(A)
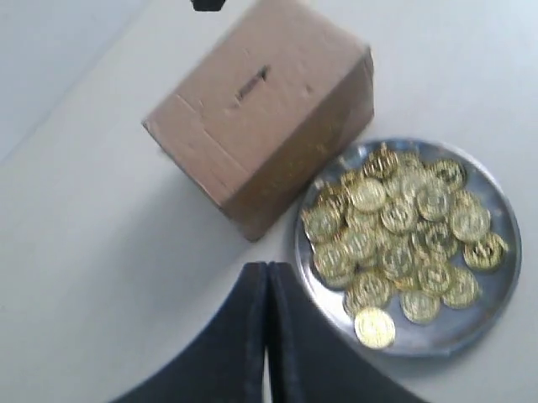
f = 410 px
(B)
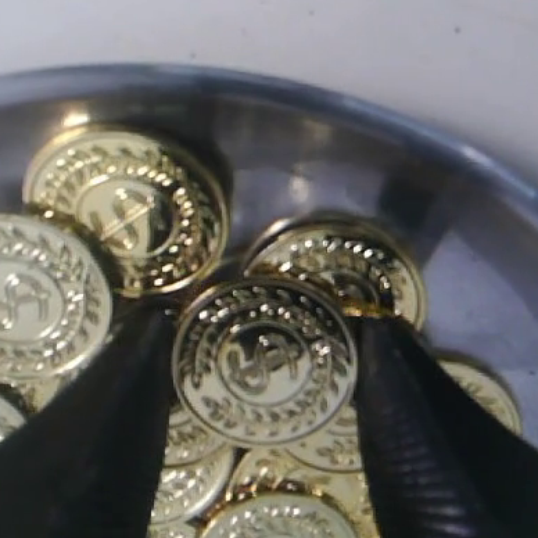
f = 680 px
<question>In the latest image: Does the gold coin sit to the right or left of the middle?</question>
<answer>Left</answer>
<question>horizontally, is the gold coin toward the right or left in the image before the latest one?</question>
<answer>Right</answer>
